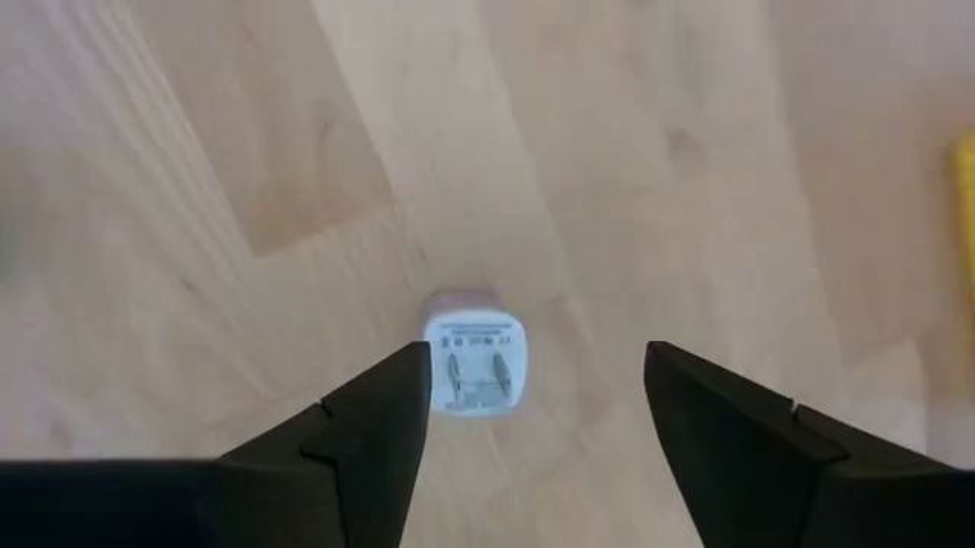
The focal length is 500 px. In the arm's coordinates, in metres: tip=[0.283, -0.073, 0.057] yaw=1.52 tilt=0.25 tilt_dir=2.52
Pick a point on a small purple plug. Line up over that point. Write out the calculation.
Small purple plug: pixel (480, 366)
Where the gripper would land: (517, 331)
Offset right in the picture ≈ -0.010 m
Offset up in the picture ≈ -0.009 m
Picture right, in the arm's axes = (cos(yaw), sin(yaw)) = (cos(1.52), sin(1.52)) = (0.051, 0.999)
Picture up, in the arm's axes = (-sin(yaw), cos(yaw)) = (-0.999, 0.051)
Move = offset right · picture right + offset up · picture up = -0.010 · (0.051, 0.999) + (-0.009) · (-0.999, 0.051) = (0.008, -0.010) m
Goal = tip + move = (0.283, -0.073) + (0.008, -0.010) = (0.291, -0.083) m
Length of the move = √(0.008² + (-0.010)²) = 0.013 m
Lined up already (within 0.02 m)? 0.013 < 0.02, so yes
